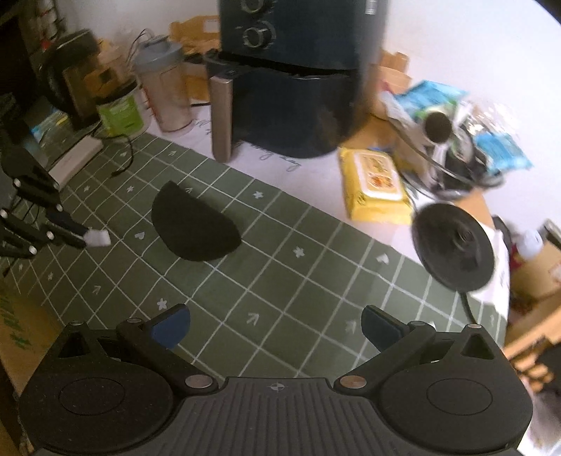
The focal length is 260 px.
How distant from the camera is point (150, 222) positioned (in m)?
0.347

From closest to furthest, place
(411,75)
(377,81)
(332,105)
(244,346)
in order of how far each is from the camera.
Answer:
1. (244,346)
2. (332,105)
3. (377,81)
4. (411,75)

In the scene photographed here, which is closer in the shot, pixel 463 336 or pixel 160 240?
pixel 463 336

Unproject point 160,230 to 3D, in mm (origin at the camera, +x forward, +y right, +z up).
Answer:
(295, -140, 16)

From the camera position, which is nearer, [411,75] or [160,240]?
[160,240]

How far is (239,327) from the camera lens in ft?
0.898

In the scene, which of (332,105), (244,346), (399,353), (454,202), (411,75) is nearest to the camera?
(399,353)

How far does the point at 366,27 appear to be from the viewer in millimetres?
253

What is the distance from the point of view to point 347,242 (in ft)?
1.090

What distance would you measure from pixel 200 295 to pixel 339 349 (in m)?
0.168

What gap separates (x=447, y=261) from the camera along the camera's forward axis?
30.1 centimetres

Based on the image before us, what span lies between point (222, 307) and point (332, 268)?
0.138m

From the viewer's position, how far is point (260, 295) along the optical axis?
294 millimetres

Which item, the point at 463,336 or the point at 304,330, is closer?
the point at 463,336

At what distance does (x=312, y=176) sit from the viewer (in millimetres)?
392

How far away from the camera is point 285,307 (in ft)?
0.939

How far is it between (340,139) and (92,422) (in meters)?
0.444

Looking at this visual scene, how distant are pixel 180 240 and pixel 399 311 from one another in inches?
10.69

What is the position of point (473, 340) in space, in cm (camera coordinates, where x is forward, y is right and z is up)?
(7.0, 7.1, -3.5)

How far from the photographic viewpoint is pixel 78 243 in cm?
23.3

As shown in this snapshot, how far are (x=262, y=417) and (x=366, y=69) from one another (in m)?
0.439

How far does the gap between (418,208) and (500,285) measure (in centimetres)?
18.5

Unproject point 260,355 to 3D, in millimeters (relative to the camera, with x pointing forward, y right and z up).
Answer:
(258, -17, -117)
